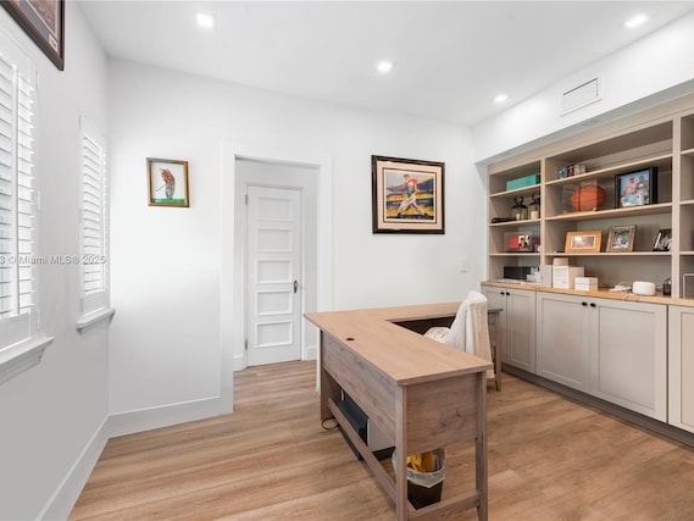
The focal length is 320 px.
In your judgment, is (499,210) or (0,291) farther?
(499,210)

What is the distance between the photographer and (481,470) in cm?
150

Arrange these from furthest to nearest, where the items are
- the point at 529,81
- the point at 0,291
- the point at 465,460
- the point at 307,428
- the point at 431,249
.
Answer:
the point at 431,249
the point at 529,81
the point at 307,428
the point at 465,460
the point at 0,291

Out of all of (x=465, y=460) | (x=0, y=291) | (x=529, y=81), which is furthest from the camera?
(x=529, y=81)

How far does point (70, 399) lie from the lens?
1686 mm

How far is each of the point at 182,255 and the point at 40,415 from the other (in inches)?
54.4

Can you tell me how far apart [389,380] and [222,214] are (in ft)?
6.50

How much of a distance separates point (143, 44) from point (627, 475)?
163 inches

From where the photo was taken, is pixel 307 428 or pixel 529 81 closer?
pixel 307 428

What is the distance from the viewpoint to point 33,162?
4.35ft

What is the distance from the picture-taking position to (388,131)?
3.41 metres

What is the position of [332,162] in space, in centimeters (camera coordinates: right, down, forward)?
(-15, -95, 315)

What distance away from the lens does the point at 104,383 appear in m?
2.26

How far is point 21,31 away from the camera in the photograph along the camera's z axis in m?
1.26

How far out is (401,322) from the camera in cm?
273

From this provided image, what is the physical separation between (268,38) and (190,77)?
2.73ft

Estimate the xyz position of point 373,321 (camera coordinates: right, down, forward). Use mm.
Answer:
(185, 427, 2279)

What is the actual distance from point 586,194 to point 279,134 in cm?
287

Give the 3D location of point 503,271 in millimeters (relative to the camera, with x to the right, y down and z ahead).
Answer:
(1885, 132, 3975)

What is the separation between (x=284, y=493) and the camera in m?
1.76

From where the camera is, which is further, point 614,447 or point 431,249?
point 431,249

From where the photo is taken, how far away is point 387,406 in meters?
1.49

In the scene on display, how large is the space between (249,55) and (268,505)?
290cm
